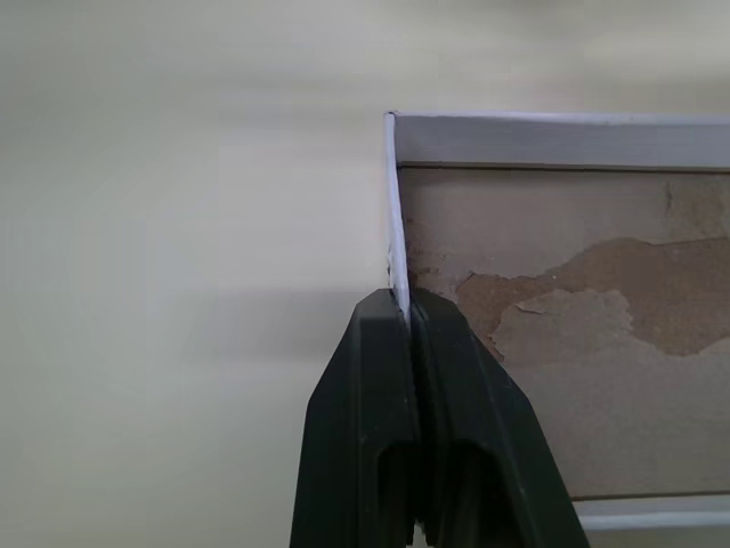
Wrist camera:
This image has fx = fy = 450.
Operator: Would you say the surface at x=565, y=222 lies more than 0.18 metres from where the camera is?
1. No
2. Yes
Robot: 1
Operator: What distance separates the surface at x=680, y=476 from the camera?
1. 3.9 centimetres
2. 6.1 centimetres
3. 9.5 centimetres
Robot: 3
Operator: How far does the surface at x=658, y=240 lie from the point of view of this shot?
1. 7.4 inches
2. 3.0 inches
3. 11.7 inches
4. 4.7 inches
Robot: 4
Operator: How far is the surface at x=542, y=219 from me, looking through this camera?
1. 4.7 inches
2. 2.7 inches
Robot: 1
